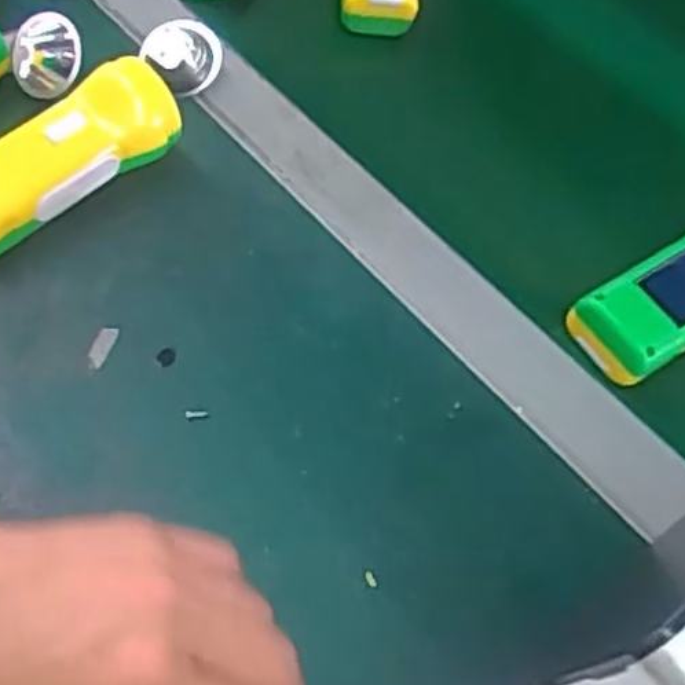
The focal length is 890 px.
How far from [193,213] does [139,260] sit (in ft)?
0.13

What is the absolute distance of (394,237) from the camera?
0.45m

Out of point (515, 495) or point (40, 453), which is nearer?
point (40, 453)

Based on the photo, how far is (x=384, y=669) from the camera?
0.35 m

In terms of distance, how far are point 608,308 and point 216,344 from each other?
177mm

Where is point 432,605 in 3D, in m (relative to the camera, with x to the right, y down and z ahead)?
(0.032, 0.099, 0.370)

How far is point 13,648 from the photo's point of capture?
251 millimetres

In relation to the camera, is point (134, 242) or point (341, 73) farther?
point (341, 73)

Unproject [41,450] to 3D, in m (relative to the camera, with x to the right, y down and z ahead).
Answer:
(-0.125, 0.045, 0.362)

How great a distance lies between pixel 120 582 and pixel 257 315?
0.17 meters

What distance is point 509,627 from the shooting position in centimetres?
36.7

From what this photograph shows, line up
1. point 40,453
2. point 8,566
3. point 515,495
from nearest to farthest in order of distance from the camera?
1. point 8,566
2. point 40,453
3. point 515,495

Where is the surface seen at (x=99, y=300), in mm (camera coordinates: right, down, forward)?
(-111, -19, 396)

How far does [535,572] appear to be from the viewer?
382 millimetres

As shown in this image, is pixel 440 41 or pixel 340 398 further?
pixel 440 41

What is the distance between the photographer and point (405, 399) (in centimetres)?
40.8

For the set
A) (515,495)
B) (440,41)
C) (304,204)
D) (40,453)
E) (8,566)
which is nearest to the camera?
(8,566)

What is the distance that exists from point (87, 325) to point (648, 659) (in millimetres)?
253

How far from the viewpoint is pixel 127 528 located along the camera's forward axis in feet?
0.97

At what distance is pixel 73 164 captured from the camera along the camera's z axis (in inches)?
15.01

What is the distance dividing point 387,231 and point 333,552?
0.16 m

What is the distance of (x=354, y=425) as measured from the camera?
399 millimetres
